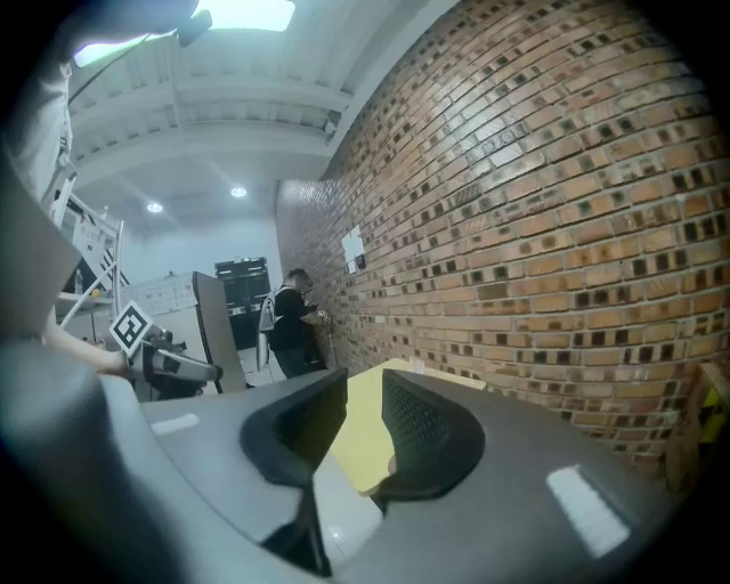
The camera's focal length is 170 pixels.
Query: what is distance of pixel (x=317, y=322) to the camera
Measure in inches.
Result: About 74.5 in from the camera.
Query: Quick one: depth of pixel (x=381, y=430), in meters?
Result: Estimated at 0.475 m.
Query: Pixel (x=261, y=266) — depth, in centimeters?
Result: Roughly 456.5 cm from the viewpoint.
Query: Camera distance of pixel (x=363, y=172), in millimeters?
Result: Estimated at 1049 mm.
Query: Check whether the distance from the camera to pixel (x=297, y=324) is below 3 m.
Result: Yes.
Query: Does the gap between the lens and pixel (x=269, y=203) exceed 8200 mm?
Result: No.
